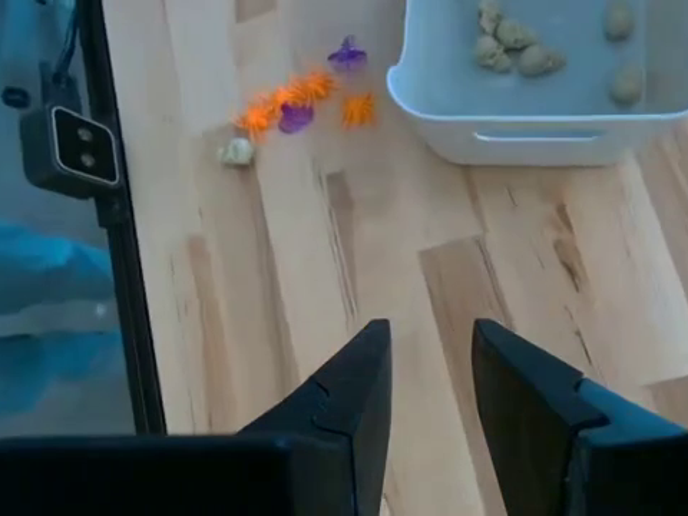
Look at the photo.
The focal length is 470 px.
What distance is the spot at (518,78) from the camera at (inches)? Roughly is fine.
10 inches.

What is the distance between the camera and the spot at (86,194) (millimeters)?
321 millimeters.

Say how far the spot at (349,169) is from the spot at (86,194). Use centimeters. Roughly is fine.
17 centimeters.

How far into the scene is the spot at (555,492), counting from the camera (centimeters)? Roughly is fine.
6 centimeters.

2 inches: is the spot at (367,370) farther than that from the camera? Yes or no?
Yes.

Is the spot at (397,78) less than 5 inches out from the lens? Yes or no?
No.

